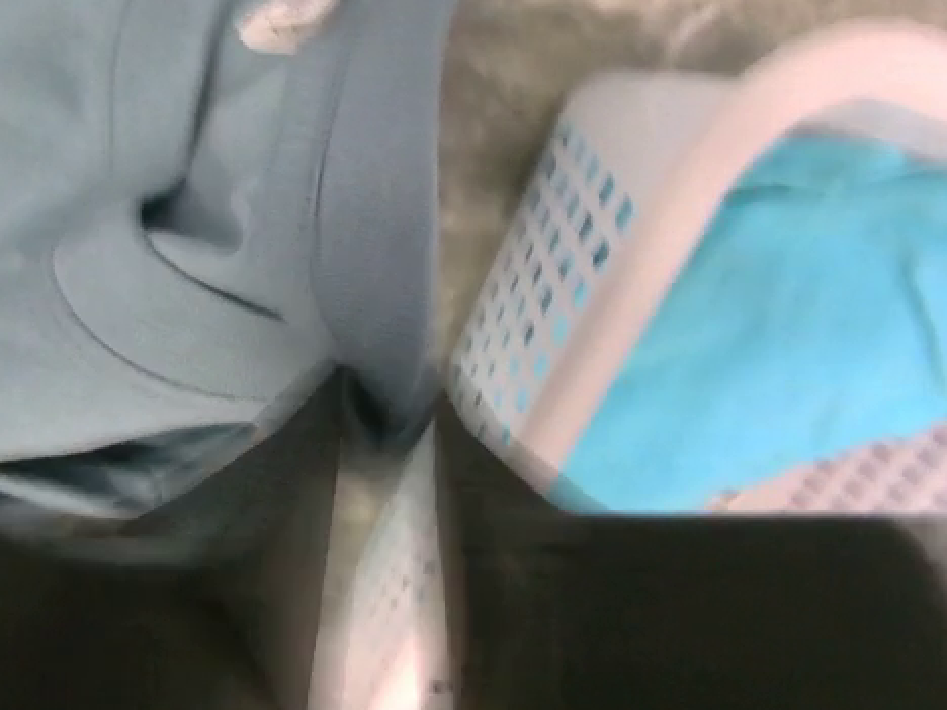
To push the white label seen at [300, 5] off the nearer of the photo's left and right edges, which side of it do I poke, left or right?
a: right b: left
a

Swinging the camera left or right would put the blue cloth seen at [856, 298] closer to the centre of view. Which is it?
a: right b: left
a

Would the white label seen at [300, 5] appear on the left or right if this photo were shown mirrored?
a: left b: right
b

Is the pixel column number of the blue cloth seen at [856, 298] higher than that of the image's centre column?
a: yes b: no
a

